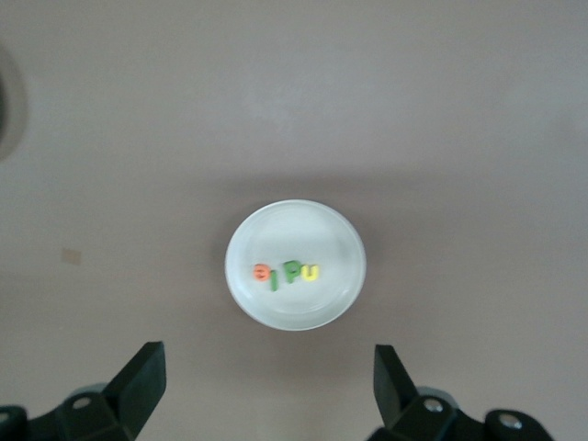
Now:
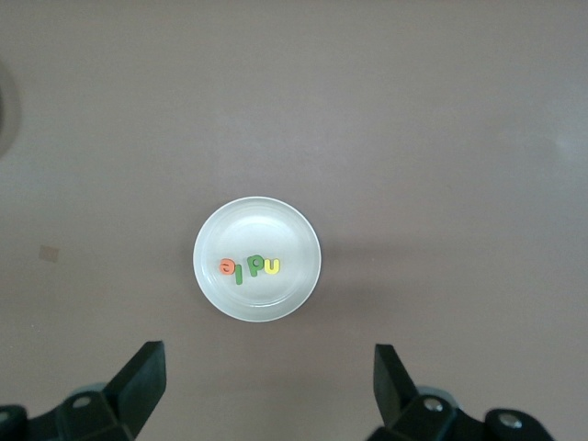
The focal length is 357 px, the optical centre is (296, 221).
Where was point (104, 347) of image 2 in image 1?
[134, 351]
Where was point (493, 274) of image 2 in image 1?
[552, 282]
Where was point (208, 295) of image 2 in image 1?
[240, 302]
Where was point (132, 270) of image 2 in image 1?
[160, 275]
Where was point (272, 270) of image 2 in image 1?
[310, 277]
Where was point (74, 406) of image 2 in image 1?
on the gripper
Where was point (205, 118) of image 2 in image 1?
[235, 107]
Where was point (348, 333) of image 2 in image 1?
[389, 341]
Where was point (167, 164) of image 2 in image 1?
[194, 161]
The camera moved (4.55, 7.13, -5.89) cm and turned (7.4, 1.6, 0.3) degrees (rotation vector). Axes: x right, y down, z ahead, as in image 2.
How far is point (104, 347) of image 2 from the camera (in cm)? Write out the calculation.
Match in image 1: (134, 351)
Lens distortion: small
Corrected for the turn = (134, 351) rotated by (-7.4, -1.6, -0.3) degrees = (113, 409)
Parallax in y = 409 - 347 = 62 px
Pixels from centre = 409 - 221 = 188 px
Depth = (focal length * move down - pixels from centre * move ahead) / parallax = (357 * 7.13 - 188 * (-5.89)) / 62 = (2545.41 - (-1107.32)) / 62 = 3652.73 / 62 = 58.9 cm
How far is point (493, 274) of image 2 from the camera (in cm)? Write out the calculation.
Match in image 1: (552, 282)
Lens distortion: small
Corrected for the turn = (552, 282) rotated by (-7.4, -1.6, -0.3) degrees = (545, 328)
Parallax in y = 328 - 274 = 54 px
Pixels from centre = 328 - 221 = 107 px
Depth = (focal length * move down - pixels from centre * move ahead) / parallax = (357 * 7.13 - 107 * (-5.89)) / 54 = (2545.41 - (-630.23)) / 54 = 3175.64 / 54 = 58.8 cm
